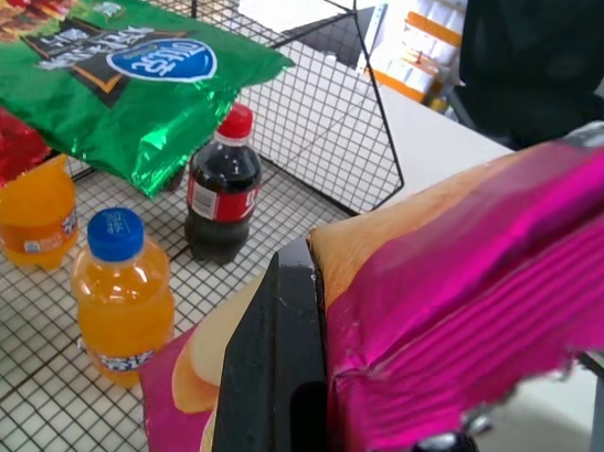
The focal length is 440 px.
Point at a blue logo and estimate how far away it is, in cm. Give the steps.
Position in the image: (159, 60)
Opposite edges: (107, 60), (215, 60)
Apparent size = 215 − 107 = 108 px
True size ≈ 5.1 cm
Distance from the camera = focal length × true size / apparent size = 440 × 5.1 / 108 = 20.8 cm
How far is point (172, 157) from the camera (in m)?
0.170
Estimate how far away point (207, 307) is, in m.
0.378
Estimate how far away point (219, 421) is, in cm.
6.6
